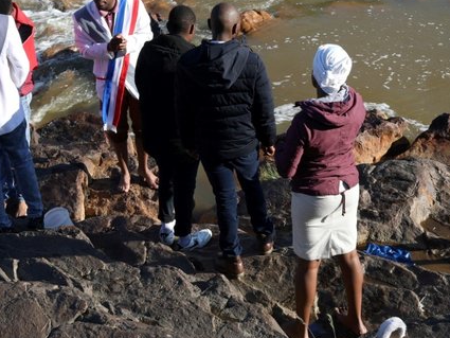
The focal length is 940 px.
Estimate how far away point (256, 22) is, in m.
9.727
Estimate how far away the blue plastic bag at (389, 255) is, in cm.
493.8
